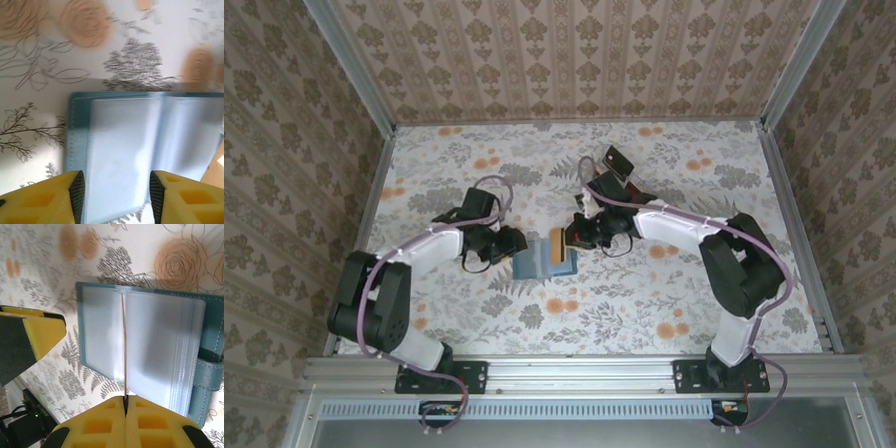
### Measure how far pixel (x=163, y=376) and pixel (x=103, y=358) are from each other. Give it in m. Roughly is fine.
About 0.08m.

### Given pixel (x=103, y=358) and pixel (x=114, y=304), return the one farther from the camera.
Pixel (x=103, y=358).

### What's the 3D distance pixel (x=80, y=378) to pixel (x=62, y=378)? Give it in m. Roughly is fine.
About 0.06m.

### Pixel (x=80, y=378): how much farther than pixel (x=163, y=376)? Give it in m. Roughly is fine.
About 0.12m.

